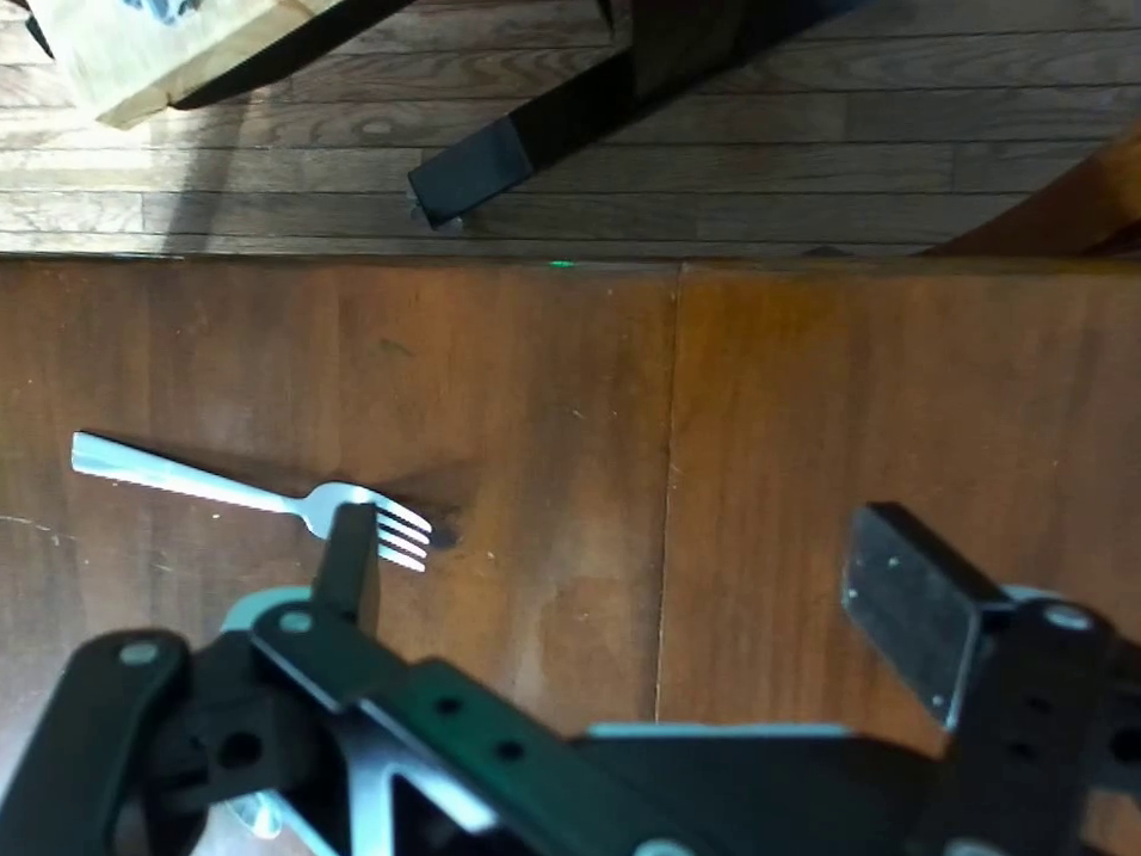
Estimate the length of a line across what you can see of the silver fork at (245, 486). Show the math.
Real size ≈ 18.2 cm
Endpoints: (73, 436), (429, 540)
Size in pixels = √((429 - 73)² + (540 - 436)²) = 371 px
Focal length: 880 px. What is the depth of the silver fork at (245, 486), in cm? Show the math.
Depth = focal length · real size / size in pixels = 880 · 18.2 / 371 = 43.2 cm
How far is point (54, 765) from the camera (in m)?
0.09
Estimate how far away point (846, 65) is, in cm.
105.8
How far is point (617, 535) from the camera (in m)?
0.37
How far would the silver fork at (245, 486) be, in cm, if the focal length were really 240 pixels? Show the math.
Depth = focal length · real size / size in pixels = 240 · 18.2 / 371 = 11.8 cm
